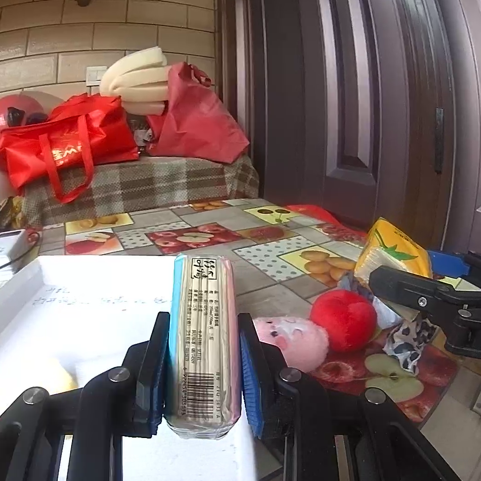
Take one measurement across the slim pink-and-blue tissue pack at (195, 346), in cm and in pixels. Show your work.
Real span ≈ 2.4 cm
Edges: (168, 346), (238, 348)
Span in the image = √((238 - 168)² + (348 - 346)²) = 70 px
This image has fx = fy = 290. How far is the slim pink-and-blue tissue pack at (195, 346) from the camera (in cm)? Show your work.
Distance = focal length · real span / span in the image = 290 · 2.4 / 70 = 9.9 cm
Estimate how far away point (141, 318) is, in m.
0.291
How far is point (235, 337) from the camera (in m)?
0.099
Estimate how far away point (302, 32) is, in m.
0.782
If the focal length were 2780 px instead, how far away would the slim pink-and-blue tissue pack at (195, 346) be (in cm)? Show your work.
Distance = focal length · real span / span in the image = 2780 · 2.4 / 70 = 95.3 cm
